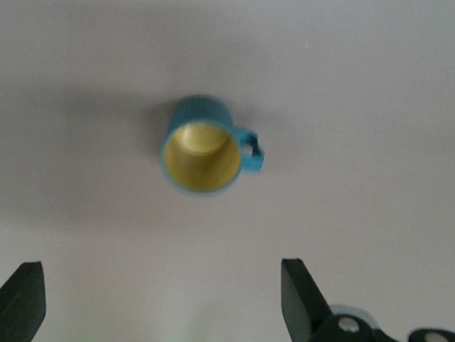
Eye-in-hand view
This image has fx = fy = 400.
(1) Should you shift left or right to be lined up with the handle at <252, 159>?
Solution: right
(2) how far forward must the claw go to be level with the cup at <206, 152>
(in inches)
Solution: 12.8 inches
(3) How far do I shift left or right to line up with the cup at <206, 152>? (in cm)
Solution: 3.4 centimeters right
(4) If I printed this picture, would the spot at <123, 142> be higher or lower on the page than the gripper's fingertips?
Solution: higher
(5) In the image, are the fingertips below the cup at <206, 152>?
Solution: yes
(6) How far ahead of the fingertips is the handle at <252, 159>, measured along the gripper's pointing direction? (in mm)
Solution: 262 millimeters
